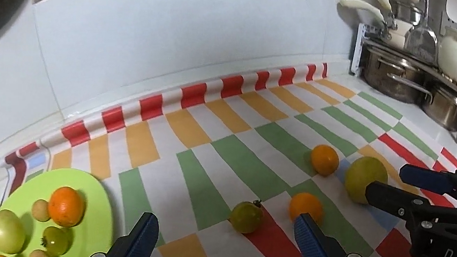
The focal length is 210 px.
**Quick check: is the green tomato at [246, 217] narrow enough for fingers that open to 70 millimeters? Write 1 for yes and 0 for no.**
1

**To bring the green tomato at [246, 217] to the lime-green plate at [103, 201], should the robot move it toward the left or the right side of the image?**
Left.

